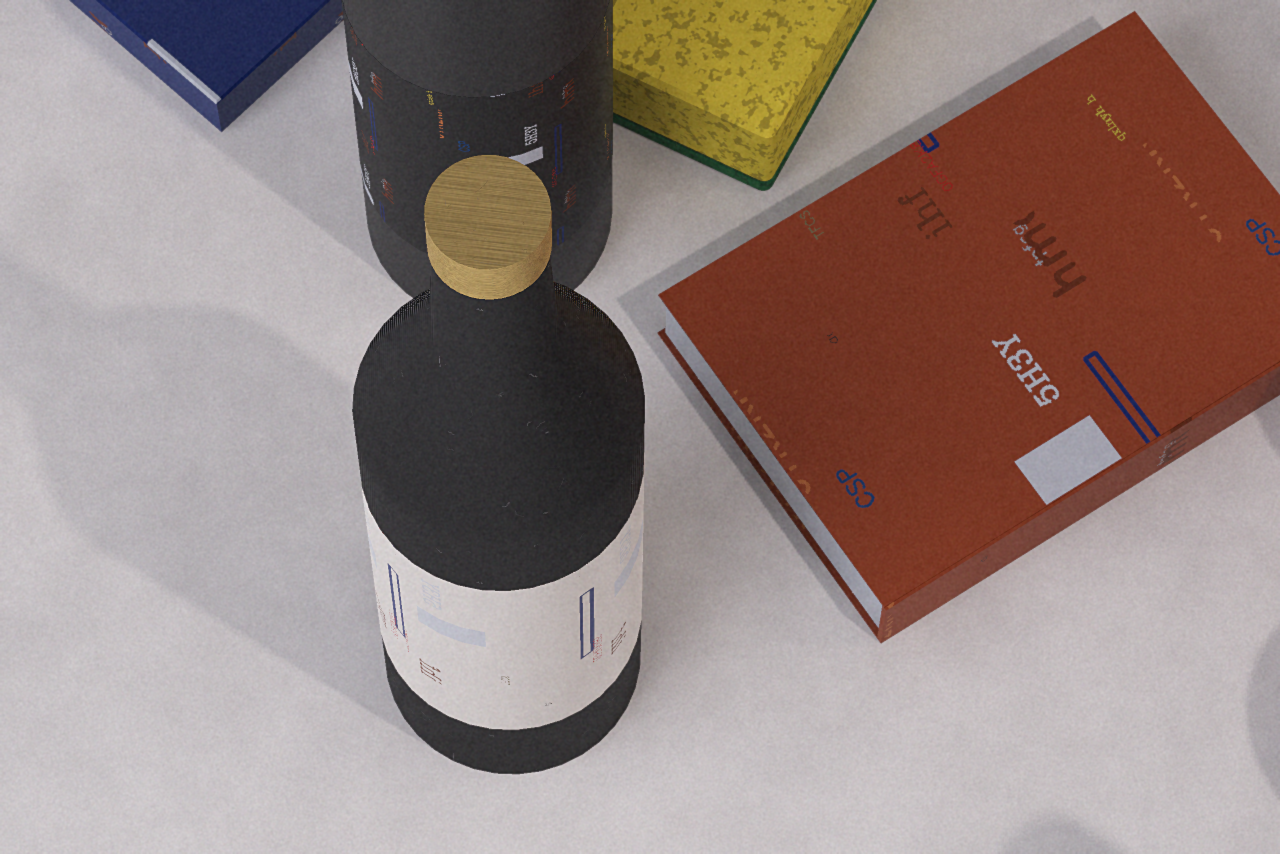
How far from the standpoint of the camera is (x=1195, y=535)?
1.373m

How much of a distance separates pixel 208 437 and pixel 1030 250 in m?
0.254

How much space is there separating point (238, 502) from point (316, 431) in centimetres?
3.3

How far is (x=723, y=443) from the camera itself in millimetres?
1384

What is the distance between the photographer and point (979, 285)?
54.08 inches

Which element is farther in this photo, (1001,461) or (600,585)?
(1001,461)

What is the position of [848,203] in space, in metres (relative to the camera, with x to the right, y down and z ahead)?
(0.063, -0.068, 1.384)

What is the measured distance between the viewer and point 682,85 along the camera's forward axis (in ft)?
4.551

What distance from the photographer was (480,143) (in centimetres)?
128.8

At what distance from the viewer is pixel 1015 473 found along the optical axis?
1350 millimetres

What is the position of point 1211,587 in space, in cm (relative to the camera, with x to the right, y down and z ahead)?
(17.1, 4.8, 136.7)

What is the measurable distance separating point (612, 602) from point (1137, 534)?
0.199 m

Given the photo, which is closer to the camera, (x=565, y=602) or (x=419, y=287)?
(x=565, y=602)

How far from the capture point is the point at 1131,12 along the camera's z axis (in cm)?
144.3

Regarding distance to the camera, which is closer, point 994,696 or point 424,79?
point 424,79

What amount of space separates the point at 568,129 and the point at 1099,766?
245 millimetres

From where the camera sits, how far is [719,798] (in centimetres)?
134.0

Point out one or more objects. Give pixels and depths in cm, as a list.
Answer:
- bottle (503,487): 115.8 cm
